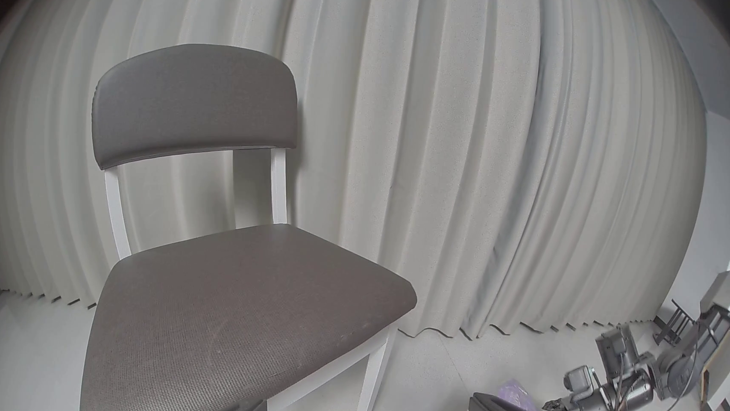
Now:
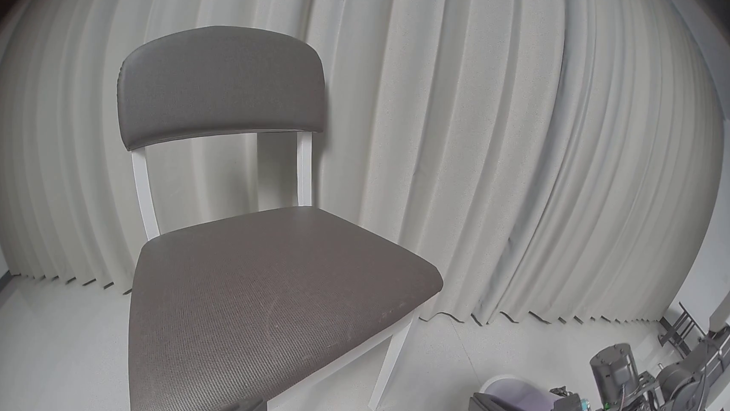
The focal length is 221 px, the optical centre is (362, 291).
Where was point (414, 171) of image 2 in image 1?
[391, 185]
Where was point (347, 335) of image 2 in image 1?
[299, 360]
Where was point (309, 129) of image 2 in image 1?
[282, 146]
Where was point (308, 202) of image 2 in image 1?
[283, 220]
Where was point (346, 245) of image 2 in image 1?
[313, 262]
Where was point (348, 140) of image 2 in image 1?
[324, 155]
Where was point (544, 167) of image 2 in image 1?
[525, 174]
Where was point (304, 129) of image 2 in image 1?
[277, 146]
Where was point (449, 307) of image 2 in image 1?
[436, 322]
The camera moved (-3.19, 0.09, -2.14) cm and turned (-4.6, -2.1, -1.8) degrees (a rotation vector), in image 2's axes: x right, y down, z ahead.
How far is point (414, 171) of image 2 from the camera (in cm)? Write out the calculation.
In image 1: (391, 185)
Lens distortion: too large to triangulate
Depth by eye ~ 53.5 cm
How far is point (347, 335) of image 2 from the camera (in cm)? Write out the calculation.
In image 1: (299, 360)
Lens distortion: small
Corrected for the turn = (299, 360) rotated by (4.6, 2.1, 1.8) degrees = (307, 339)
Parallax in x = 307 - 347 = -40 px
Pixels from centre = 307 - 362 = -55 px
Depth = (focal length * move right - pixels from centre * move ahead) / parallax = (221 * (-3.19) - (-55) * (-2.14)) / (-40) = (-704.99 - 117.7) / (-40) = -822.69 / (-40) = 20.6 cm
